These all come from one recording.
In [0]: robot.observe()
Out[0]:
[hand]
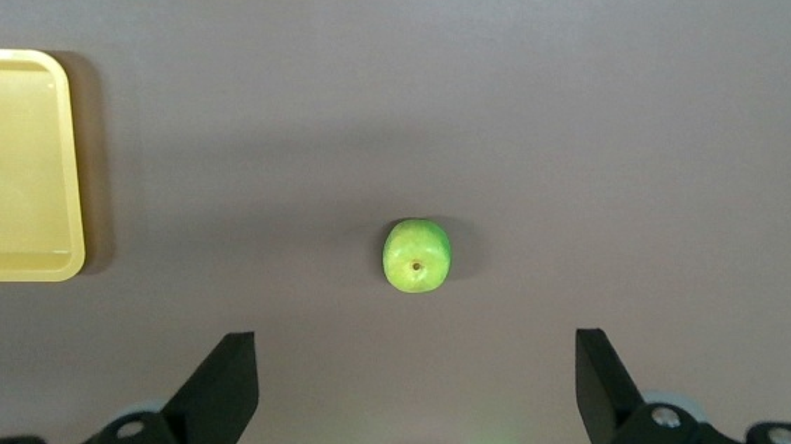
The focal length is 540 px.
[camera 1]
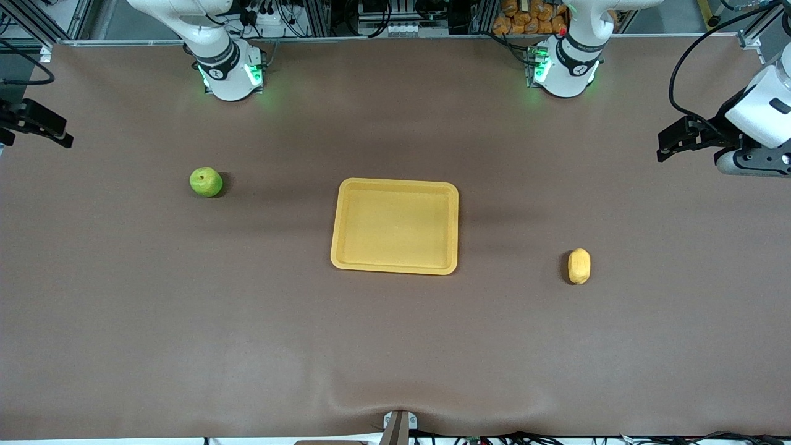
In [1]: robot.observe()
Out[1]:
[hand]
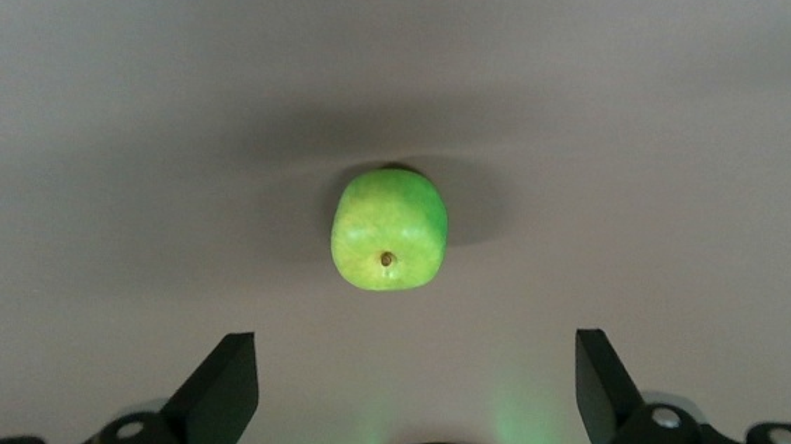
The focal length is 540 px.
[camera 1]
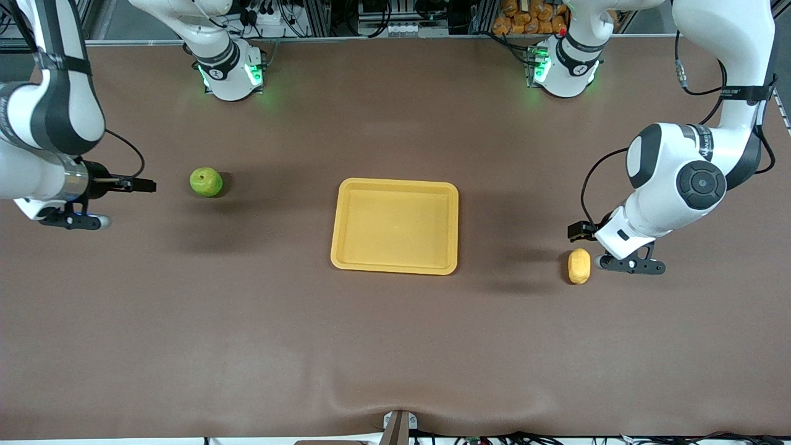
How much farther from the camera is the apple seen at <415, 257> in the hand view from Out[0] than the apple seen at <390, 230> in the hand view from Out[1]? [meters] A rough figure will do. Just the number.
0.25
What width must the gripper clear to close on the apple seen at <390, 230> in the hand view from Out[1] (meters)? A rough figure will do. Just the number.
0.08
